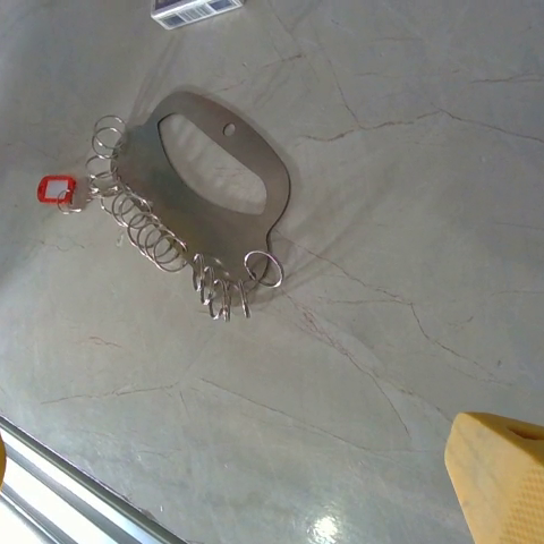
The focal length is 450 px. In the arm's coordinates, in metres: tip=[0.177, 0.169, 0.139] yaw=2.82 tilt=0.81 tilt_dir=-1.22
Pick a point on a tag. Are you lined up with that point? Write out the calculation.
Tag: pixel (54, 188)
Where the gripper would land if lowered straight down: (382, 384)
Offset right in the image ≈ -0.240 m
Offset up in the image ≈ 0.139 m
Image right, in the arm's axes = (cos(yaw), sin(yaw)) = (cos(2.82), sin(2.82)) = (-0.949, 0.316)
Image up, in the arm's axes = (-sin(yaw), cos(yaw)) = (-0.316, -0.949)
Move = offset right · image right + offset up · image up = -0.240 · (-0.949, 0.316) + 0.139 · (-0.316, -0.949) = (0.184, -0.208) m
New position = tip + move = (0.177, 0.169) + (0.184, -0.208) = (0.361, -0.039) m
Length of the move = √(0.184² + (-0.208)²) = 0.278 m
Lined up (within 0.02 m)? 0.278 ≥ 0.02, so no
